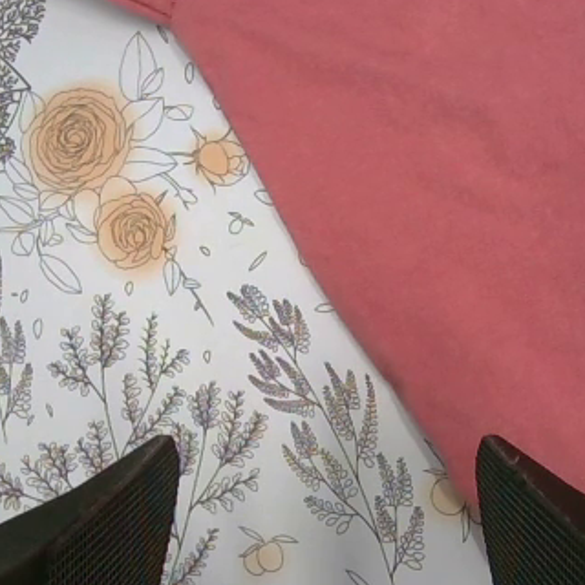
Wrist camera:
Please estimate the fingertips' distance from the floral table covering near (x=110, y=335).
127 millimetres.
